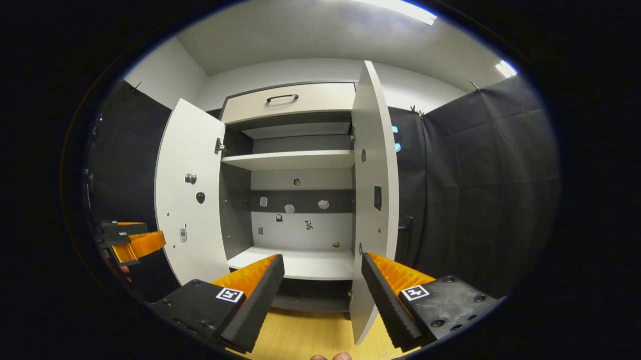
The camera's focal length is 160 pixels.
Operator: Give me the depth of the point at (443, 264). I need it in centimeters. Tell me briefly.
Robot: Looking through the camera, the point at (443, 264) is about 62 cm away.
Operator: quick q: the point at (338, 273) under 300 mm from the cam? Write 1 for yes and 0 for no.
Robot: 0
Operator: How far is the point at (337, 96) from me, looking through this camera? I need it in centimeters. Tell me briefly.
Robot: The depth of the point at (337, 96) is 45 cm.
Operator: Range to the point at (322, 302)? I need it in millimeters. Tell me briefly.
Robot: From where the picture was taken, the point at (322, 302) is about 473 mm away.
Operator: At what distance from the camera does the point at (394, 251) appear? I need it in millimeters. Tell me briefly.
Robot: Looking through the camera, the point at (394, 251) is about 183 mm away.
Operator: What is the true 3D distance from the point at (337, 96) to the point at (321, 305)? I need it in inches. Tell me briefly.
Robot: The point at (321, 305) lies at a distance from the point at (337, 96) of about 34 in.
